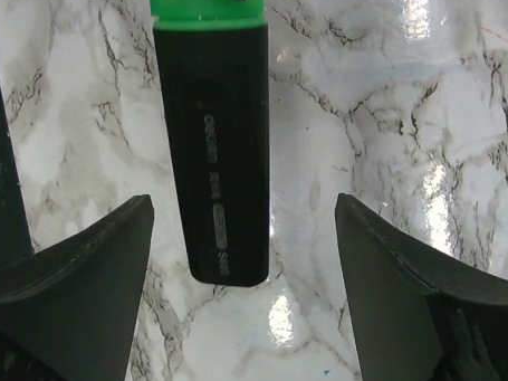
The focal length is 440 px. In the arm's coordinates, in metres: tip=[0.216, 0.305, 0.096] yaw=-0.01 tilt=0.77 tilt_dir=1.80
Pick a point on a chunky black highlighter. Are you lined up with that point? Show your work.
Chunky black highlighter: at (211, 156)
Where the gripper would land if it went straight down: (243, 205)
Offset right in the picture ≈ 0.003 m
Offset up in the picture ≈ 0.022 m
Picture right, in the arm's axes = (cos(yaw), sin(yaw)) = (cos(-0.01), sin(-0.01)) = (1.000, -0.010)
Picture up, in the arm's axes = (-sin(yaw), cos(yaw)) = (0.010, 1.000)
Move = offset right × picture right + offset up × picture up = 0.003 × (1.000, -0.010) + 0.022 × (0.010, 1.000) = (0.003, 0.022) m
New position = tip + move = (0.216, 0.305) + (0.003, 0.022) = (0.219, 0.327) m
Length of the move = √(0.003² + 0.022²) = 0.022 m
Lined up (within 0.02 m)? 0.022 ≥ 0.02, so no
